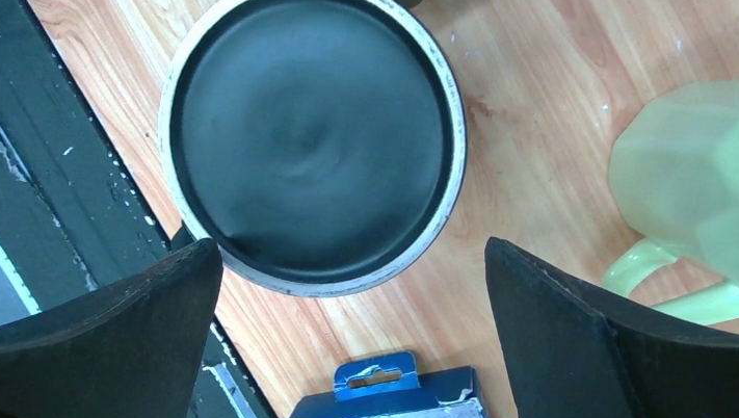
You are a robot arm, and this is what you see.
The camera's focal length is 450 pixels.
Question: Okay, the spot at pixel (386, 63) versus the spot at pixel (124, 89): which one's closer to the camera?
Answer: spot at pixel (386, 63)

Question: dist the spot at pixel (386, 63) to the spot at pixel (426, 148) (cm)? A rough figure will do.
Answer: 3

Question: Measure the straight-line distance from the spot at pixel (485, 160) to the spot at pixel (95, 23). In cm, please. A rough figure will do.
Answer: 25

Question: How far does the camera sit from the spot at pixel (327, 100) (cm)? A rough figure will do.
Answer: 14

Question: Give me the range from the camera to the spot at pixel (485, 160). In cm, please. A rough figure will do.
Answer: 24

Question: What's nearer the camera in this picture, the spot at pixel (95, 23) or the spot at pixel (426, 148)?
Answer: spot at pixel (426, 148)

